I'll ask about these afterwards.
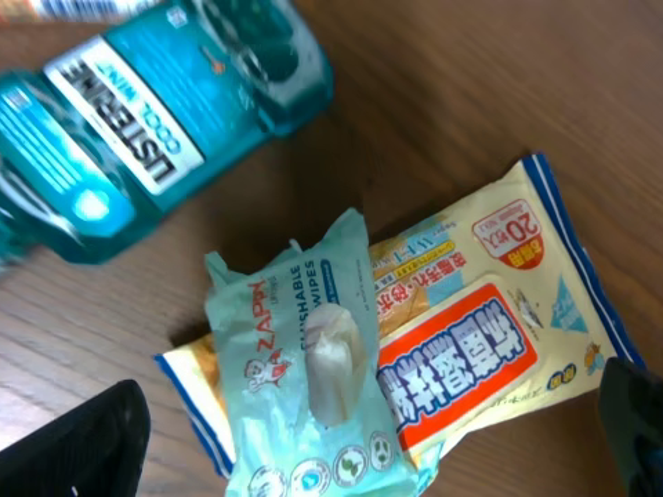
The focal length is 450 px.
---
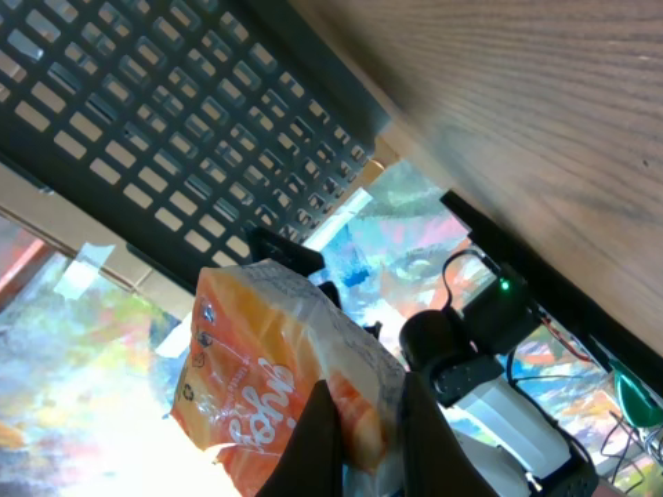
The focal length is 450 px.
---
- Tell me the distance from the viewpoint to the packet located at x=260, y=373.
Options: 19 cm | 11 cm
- 11 cm
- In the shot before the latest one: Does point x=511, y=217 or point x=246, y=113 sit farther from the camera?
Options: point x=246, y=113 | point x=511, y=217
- point x=511, y=217
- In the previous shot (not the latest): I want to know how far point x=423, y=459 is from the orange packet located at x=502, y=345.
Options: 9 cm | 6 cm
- 6 cm
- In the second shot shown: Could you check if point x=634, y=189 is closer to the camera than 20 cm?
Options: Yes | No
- Yes
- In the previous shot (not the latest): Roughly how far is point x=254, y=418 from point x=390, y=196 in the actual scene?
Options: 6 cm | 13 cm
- 13 cm
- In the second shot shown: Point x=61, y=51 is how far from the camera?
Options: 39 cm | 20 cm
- 39 cm
